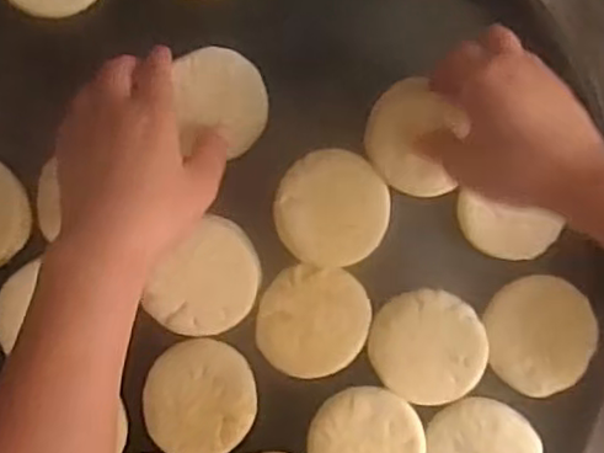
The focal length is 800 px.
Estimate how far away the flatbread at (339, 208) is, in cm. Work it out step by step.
Opposite edges: (332, 149), (332, 268)
Real size ~ 7.3 cm
Apparent size = 268 - 149 = 119 px
Distance = focal length * real size / apparent size = 800 * 7.3 / 119 = 49.1 cm
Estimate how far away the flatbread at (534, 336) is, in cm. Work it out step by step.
Opposite edges: (540, 274), (540, 399)
Real size ~ 7.8 cm
Apparent size = 399 - 274 = 125 px
Distance = focal length * real size / apparent size = 800 * 7.8 / 125 = 49.9 cm
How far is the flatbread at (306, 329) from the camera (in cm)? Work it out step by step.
Opposite edges: (255, 322), (371, 322)
Real size ~ 7.1 cm
Apparent size = 371 - 255 = 116 px
Distance = focal length * real size / apparent size = 800 * 7.1 / 116 = 49.0 cm
